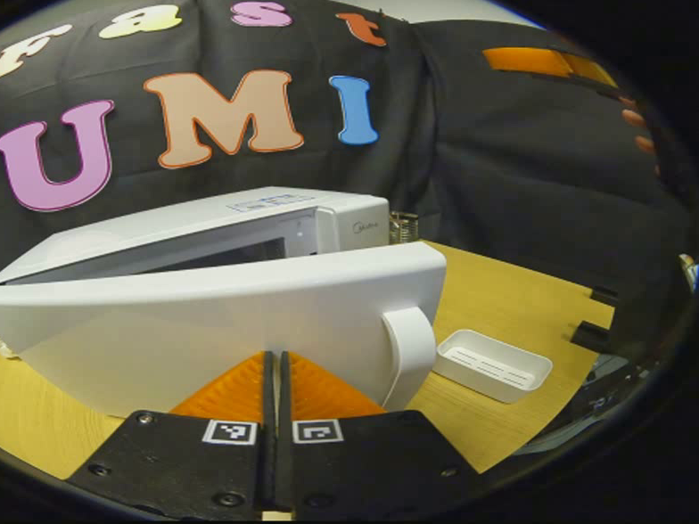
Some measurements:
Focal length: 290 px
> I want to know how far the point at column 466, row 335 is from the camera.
Maybe 39.3 centimeters.
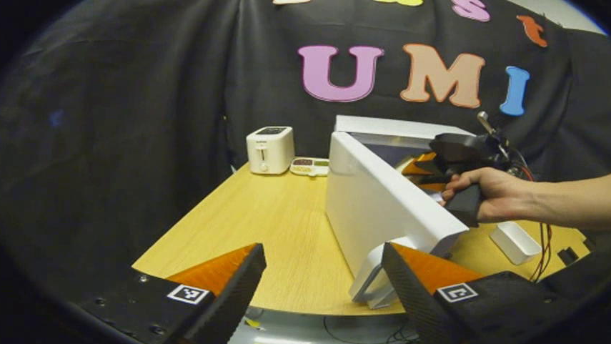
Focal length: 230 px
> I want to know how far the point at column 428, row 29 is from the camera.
Maybe 61.5 centimeters.
